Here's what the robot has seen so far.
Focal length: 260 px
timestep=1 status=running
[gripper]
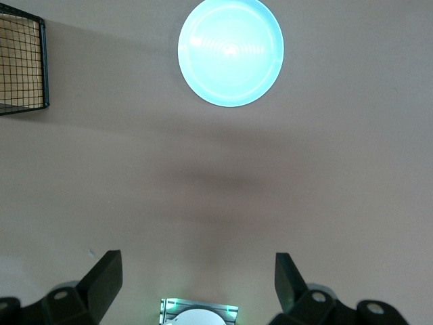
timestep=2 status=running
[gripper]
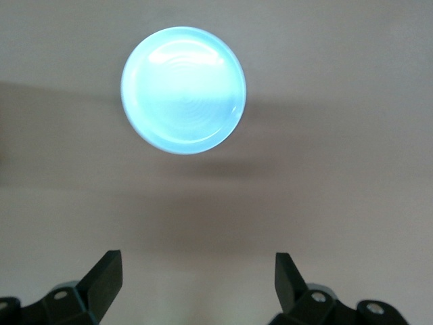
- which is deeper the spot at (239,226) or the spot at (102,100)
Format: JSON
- {"answer": "spot at (239,226)"}
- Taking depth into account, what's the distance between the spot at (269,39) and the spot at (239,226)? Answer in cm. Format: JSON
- {"answer_cm": 32.1}
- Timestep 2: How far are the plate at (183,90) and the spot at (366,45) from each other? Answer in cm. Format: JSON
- {"answer_cm": 28.2}
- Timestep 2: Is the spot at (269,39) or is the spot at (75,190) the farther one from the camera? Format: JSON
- {"answer": "spot at (75,190)"}
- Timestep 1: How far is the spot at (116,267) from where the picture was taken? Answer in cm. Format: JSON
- {"answer_cm": 14.4}
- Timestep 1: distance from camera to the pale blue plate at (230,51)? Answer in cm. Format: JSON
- {"answer_cm": 46.9}
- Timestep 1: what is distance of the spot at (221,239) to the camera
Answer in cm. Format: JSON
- {"answer_cm": 59.6}
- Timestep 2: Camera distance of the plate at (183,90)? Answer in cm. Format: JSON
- {"answer_cm": 40.7}
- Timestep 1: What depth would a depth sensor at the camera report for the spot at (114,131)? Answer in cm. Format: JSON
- {"answer_cm": 52.0}
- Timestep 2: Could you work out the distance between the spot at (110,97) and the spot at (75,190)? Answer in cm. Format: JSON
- {"answer_cm": 18.5}
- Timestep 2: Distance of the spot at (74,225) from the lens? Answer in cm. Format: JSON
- {"answer_cm": 49.3}
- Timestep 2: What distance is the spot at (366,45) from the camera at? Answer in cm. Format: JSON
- {"answer_cm": 38.6}
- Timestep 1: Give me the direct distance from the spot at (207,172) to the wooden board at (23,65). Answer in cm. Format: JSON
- {"answer_cm": 38.5}
